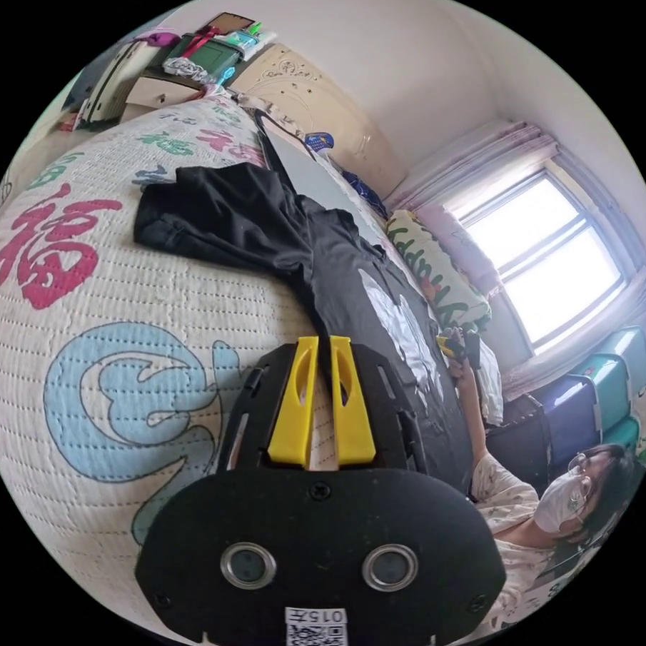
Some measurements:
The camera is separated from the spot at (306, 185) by 55 cm.
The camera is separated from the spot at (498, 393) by 78 cm.
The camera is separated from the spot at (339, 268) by 36 cm.
